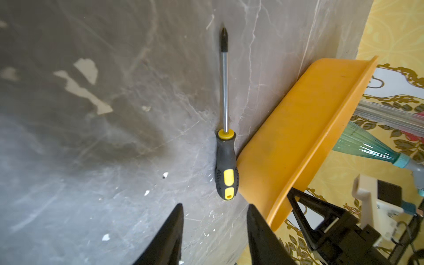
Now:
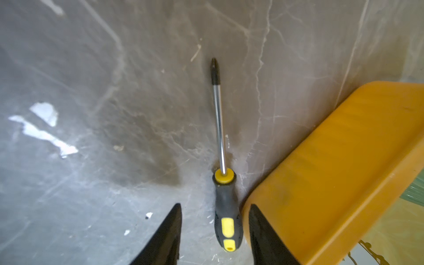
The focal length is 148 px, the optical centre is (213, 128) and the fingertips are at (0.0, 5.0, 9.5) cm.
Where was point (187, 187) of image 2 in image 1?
[196, 147]
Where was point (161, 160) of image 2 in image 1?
[178, 121]
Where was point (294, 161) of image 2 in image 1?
[271, 123]
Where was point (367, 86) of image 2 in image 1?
[319, 61]
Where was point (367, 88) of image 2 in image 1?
[319, 63]
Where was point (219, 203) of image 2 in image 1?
[222, 157]
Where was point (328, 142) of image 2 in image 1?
[295, 105]
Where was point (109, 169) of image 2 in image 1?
[137, 129]
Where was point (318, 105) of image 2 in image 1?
[287, 76]
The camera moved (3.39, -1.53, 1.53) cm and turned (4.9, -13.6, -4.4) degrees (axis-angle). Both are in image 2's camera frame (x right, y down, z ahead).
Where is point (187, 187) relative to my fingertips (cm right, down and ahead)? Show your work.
In image 1: (196, 147)
Lens distortion: small
Corrected for the turn = (196, 147) rotated by (-4.9, 13.6, 4.4) degrees = (229, 160)
Parallax in x = 229 - 187 = 42 px
Pixels from centre = 229 - 213 = 16 px
Depth = (focal length * move right - pixels from centre * move ahead) / parallax = (148 * 3.39 - 16 * 1.53) / 42 = (501.72 - 24.48) / 42 = 477.24 / 42 = 11.4 cm
Right of the camera: about -2.0 cm
Down from the camera: about 4.3 cm
Offset = (right, down, depth) - fingertips = (-2.0, 4.3, 11.4) - (0.0, 5.0, 9.5) = (-2.0, -0.7, 1.9) cm
Between the fingers? no
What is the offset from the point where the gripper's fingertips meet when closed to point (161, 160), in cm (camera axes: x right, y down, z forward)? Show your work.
In image 1: (178, 121)
Lens distortion: small
Corrected for the turn = (178, 121) rotated by (-4.9, 13.6, 4.4) degrees = (214, 132)
Parallax in x = 214 - 161 = 53 px
Pixels from centre = 214 - 213 = 1 px
Depth = (focal length * move right - pixels from centre * move ahead) / parallax = (148 * 3.39 - 1 * 1.53) / 53 = (501.72 - 1.53) / 53 = 500.19 / 53 = 9.4 cm
Right of the camera = (x - centre x) * depth / focal length = (161 - 213) * 9.4 / 148 = -3.3 cm
Down from the camera = (y - centre y) * depth / focal length = (160 - 128) * 9.4 / 148 = 2.0 cm
Offset = (right, down, depth) - fingertips = (-3.3, 2.0, 9.4) - (0.0, 5.0, 9.5) = (-3.3, -3.0, -0.1) cm
Between the fingers? no
